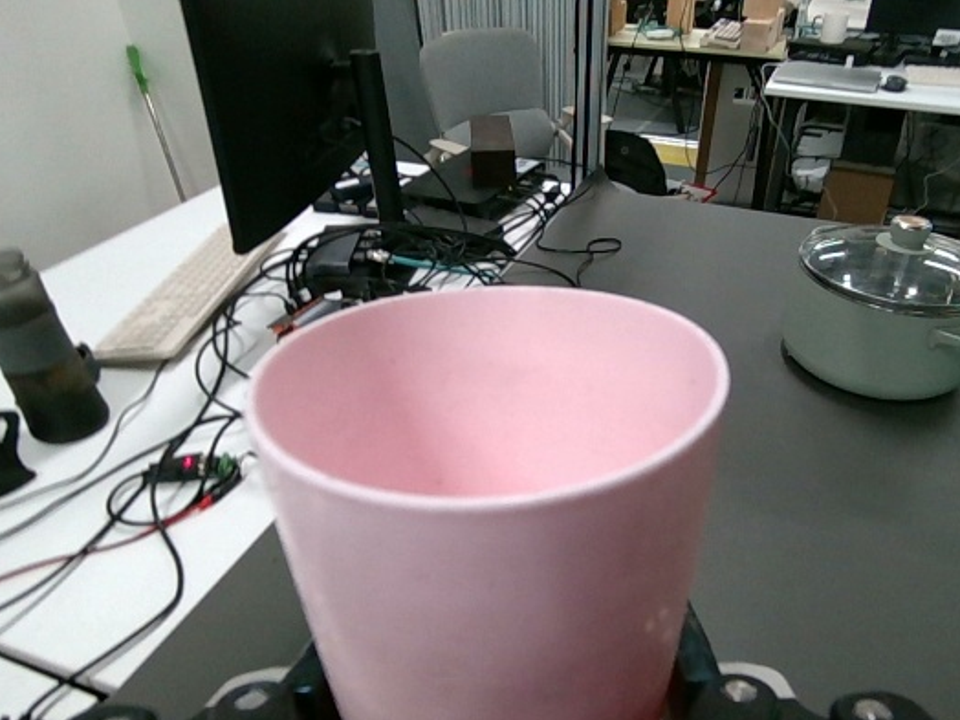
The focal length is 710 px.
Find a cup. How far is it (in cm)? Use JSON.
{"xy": [490, 457], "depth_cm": 14.2}
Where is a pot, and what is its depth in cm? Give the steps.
Location: (893, 305)
Edges: (874, 395), (912, 216)
Size in the image = sqrt((912 - 874)^2 + (395 - 216)^2) = 183 px
True size: about 21.8 cm
Depth = focal length * true size / size in the image = 710 * 21.8 / 183 = 84.6 cm
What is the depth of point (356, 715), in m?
0.10
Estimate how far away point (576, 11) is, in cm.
126.1
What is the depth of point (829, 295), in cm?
82.9
